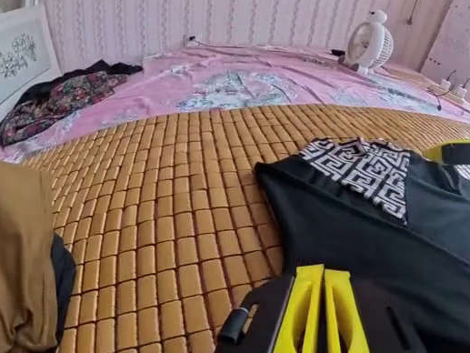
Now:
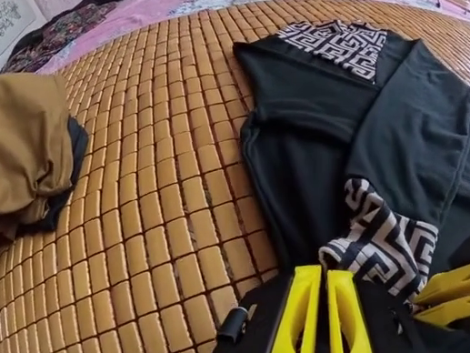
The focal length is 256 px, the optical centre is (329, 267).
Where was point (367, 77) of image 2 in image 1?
[398, 216]
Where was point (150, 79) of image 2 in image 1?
[153, 200]
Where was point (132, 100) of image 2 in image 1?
[130, 227]
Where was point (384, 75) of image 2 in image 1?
[413, 210]
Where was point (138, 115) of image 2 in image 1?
[137, 255]
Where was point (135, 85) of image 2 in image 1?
[134, 203]
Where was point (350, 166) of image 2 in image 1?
hidden
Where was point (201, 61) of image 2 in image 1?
[213, 185]
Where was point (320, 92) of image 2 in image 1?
[353, 245]
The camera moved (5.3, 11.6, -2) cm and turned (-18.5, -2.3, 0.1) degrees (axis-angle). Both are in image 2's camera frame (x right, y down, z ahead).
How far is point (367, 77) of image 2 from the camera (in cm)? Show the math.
In image 1: (398, 216)
Lens distortion: too large to triangulate
Depth ≈ 33.3 cm
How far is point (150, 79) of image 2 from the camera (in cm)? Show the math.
In image 1: (153, 200)
Lens distortion: too large to triangulate
Depth ≈ 28.1 cm
